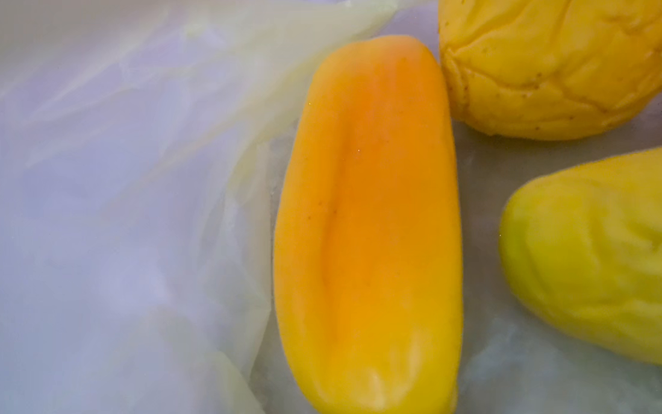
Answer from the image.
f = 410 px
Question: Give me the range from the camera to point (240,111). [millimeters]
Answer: Approx. 209 mm

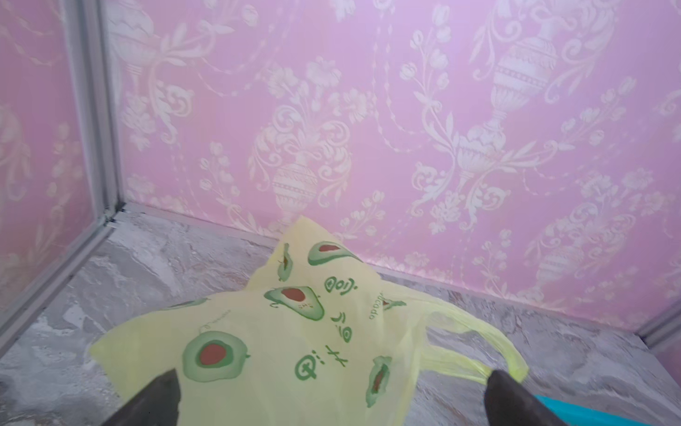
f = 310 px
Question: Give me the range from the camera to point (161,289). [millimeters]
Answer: Approx. 461 mm

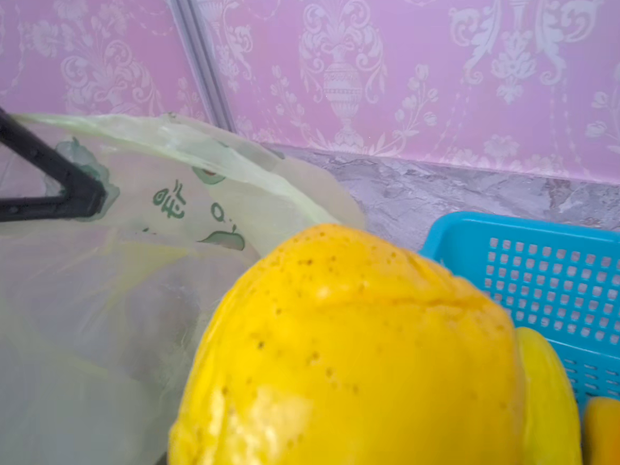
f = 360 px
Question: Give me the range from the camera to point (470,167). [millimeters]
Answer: Approx. 590 mm

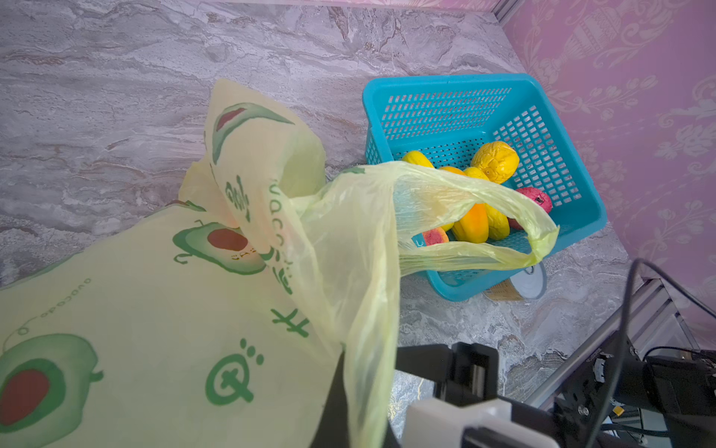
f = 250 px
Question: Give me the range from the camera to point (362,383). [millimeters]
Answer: Approx. 75 mm

